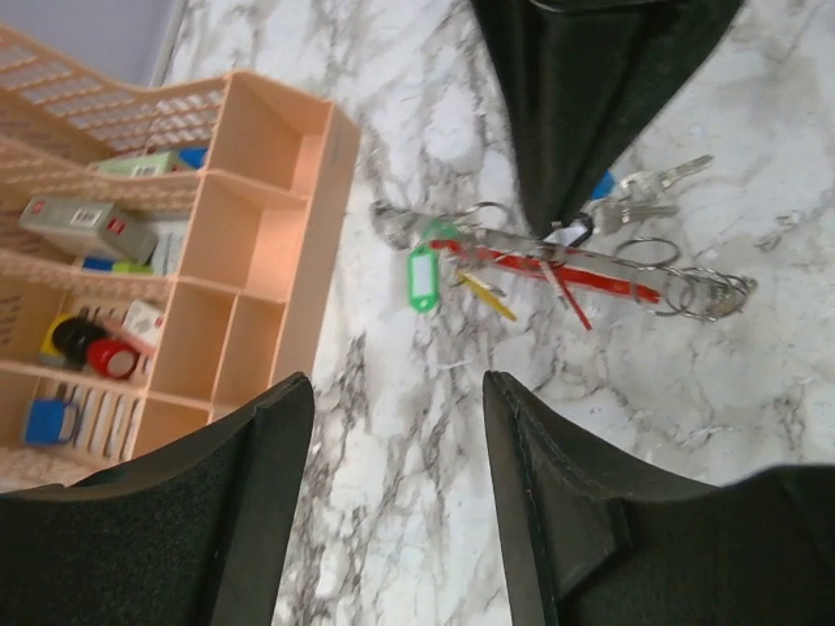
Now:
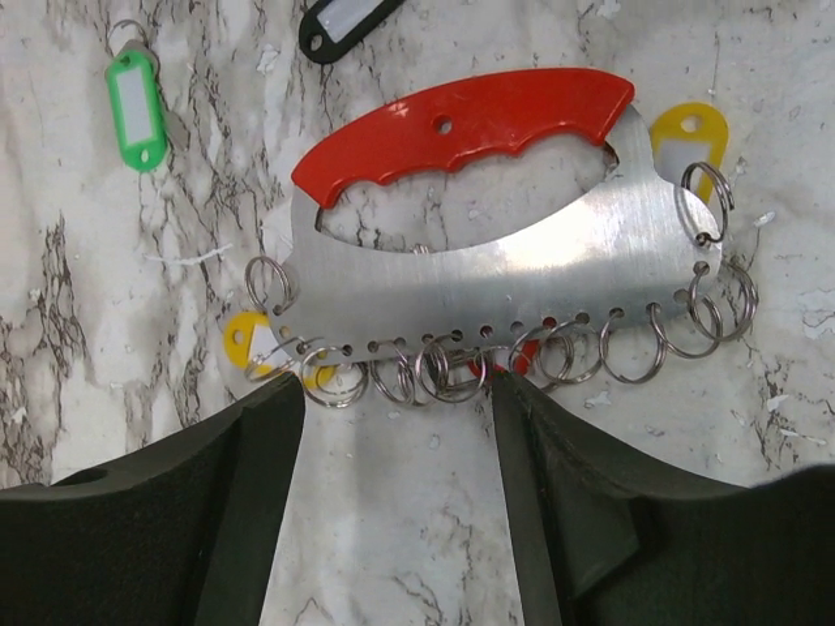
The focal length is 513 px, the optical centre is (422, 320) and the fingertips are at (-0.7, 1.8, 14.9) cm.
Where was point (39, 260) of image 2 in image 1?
[345, 355]
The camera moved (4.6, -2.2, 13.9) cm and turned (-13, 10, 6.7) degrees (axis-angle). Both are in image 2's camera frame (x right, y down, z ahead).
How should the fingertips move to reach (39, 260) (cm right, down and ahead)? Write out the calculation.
Match in image 1: (345, 355)
Lens distortion: small
With the camera's turn undone = (345, 355) rotated by (13, -10, -6.7) degrees = (247, 252)
Disparity in x = 247 − 39 = 208 px
Pixels from centre = 247 − 422 = -175 px
Depth = (focal length × move right − pixels from centre × move ahead) ÷ disparity = (513 × 4.6 − (-175) × 13.9) ÷ 208 = (2359.8 − (-2432.5)) ÷ 208 = 4792.3 ÷ 208 = 23.0 cm
Right of the camera ≈ -17.4 cm
Down from the camera ≈ -2.7 cm
Offset = (right, down, depth) − fingertips = (-17.4, -2.7, 23.0) − (-0.7, 1.8, 14.9) = (-16.7, -4.5, 8.1) cm
Would closing now pinch that exact spot? no
